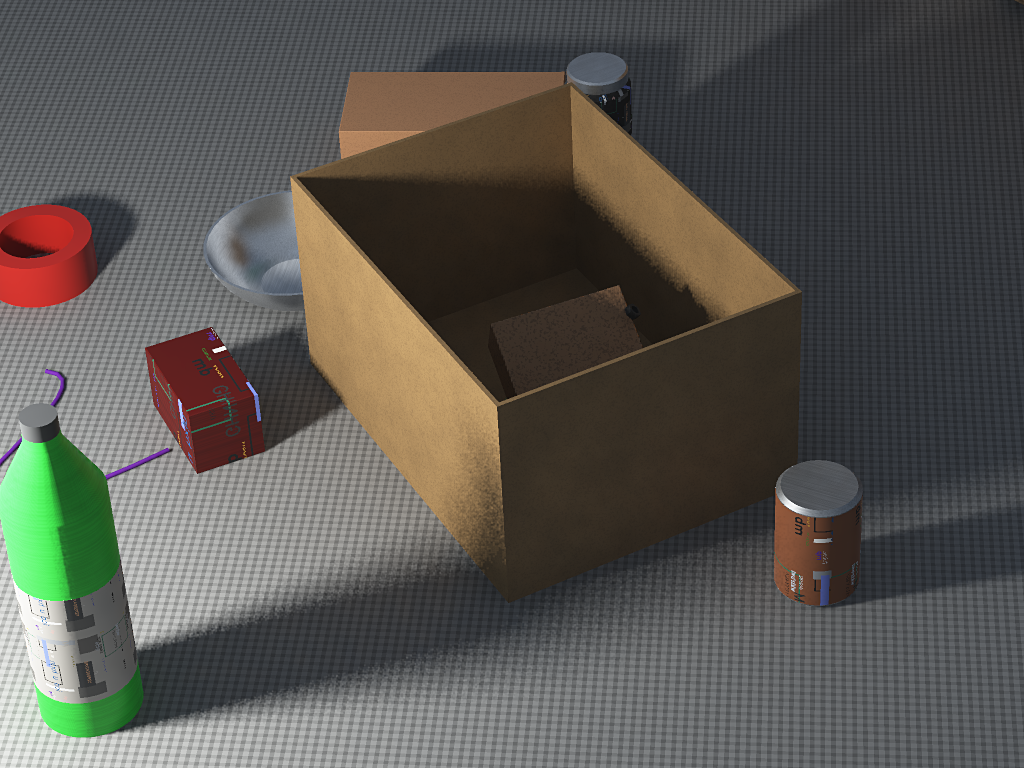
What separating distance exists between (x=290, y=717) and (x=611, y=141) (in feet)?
2.151

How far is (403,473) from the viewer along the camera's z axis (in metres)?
2.608

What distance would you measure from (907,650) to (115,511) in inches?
28.80

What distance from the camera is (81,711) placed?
2.343 meters

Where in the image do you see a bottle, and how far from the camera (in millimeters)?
[69,582], 2255 millimeters

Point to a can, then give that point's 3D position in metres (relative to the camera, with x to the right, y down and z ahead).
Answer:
(817, 532), at (0.258, 0.126, 2.391)

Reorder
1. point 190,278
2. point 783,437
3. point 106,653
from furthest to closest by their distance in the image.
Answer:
point 190,278, point 783,437, point 106,653

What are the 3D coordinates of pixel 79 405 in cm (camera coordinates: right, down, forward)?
(-41.5, 2.1, 271.4)

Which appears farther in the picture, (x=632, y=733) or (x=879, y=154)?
(x=879, y=154)

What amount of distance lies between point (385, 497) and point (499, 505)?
20.9cm

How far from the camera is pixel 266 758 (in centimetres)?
233.4

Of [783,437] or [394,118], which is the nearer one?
[783,437]

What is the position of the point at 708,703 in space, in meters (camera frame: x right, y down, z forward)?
(0.164, 0.267, 2.362)

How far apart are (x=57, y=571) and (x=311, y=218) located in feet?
1.628

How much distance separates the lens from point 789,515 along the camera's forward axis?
2.395 metres

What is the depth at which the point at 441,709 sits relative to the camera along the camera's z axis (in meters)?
2.370

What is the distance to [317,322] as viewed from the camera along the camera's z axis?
2687mm

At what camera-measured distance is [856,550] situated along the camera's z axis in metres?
2.427

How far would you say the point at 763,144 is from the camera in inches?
118.76
